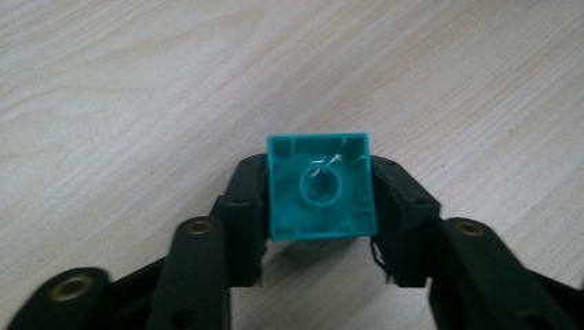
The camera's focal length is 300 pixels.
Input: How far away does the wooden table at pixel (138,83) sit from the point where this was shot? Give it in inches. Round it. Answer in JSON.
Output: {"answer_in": 5}
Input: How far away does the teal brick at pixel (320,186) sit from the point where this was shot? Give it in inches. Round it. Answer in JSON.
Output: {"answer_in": 4}
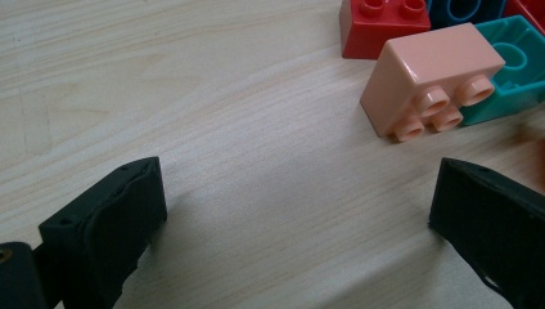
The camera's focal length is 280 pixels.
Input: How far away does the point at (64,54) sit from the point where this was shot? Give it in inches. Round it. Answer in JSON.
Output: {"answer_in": 5}
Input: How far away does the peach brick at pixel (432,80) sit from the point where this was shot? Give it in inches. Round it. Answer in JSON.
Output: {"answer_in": 3}
